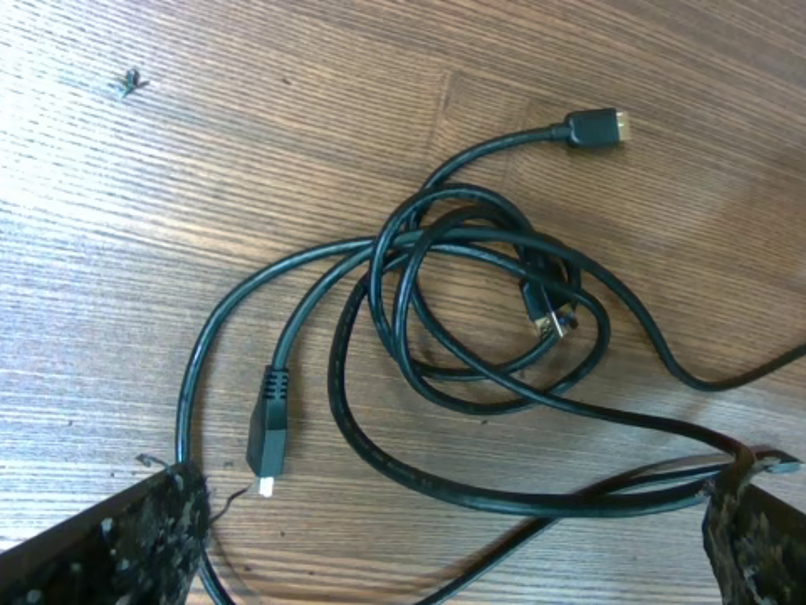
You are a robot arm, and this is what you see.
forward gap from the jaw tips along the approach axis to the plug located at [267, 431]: 0.103 m
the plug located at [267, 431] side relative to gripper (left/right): Left
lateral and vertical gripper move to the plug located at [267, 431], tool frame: 0.079 m left; 0.070 m down
